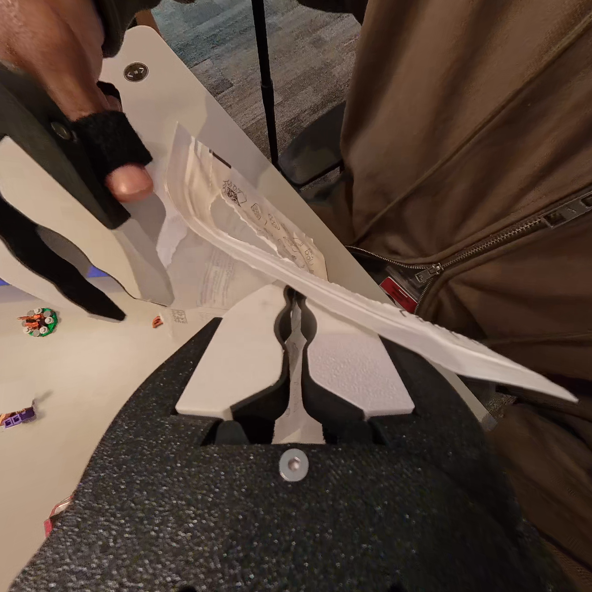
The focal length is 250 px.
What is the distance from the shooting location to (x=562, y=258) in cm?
15.3

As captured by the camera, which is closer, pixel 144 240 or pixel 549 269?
pixel 144 240

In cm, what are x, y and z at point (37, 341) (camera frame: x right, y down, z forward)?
(-29.0, 5.1, 27.9)

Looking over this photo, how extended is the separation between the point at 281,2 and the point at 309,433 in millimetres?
2367

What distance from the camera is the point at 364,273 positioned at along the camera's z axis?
11.73 inches

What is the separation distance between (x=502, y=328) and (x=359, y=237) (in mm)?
192

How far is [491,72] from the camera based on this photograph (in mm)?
146

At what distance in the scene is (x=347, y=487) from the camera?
0.05m

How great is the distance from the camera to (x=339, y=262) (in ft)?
0.99

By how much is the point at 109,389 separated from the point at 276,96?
167.1 cm

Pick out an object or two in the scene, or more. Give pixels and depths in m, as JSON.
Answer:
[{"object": "torn white paper bag", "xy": [368, 307], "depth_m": 0.093}, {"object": "brown jacket", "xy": [464, 160], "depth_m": 0.176}]

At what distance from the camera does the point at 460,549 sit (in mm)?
40

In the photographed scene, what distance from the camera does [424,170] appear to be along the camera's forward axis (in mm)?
207

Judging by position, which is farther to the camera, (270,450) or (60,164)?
(60,164)

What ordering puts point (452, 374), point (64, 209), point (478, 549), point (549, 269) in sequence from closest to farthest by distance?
point (478, 549)
point (64, 209)
point (549, 269)
point (452, 374)

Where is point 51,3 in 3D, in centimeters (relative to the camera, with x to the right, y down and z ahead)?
(-9.9, -11.8, 10.0)

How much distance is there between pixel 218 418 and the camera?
62 mm

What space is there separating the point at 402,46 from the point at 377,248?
185 mm
